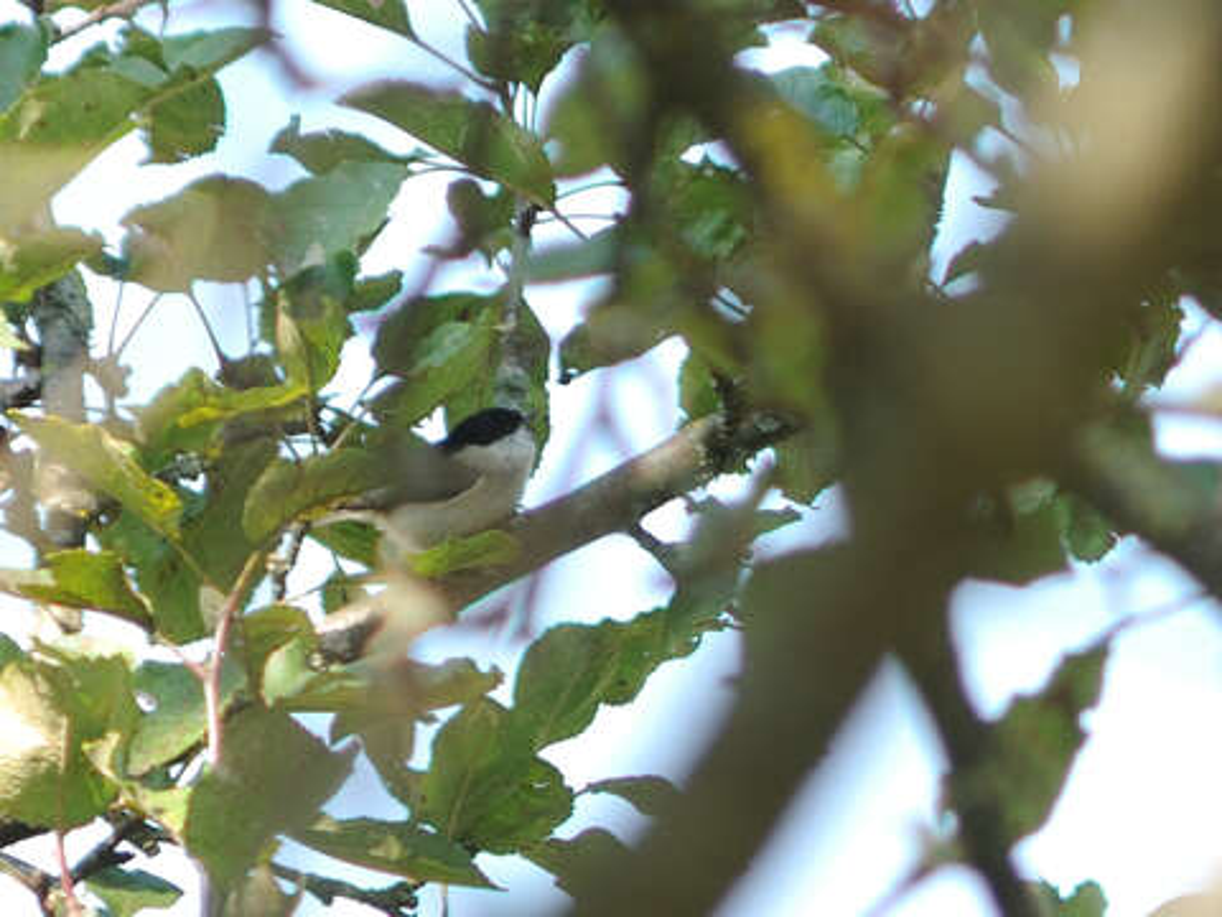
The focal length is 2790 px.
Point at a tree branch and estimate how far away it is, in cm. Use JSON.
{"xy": [584, 518], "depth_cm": 78.0}
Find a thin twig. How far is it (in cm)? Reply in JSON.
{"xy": [222, 648], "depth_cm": 69.5}
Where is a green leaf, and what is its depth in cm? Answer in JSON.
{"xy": [462, 133], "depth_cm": 80.4}
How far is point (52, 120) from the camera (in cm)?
78.8
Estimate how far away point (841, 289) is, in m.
0.427
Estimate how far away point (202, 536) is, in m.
0.747
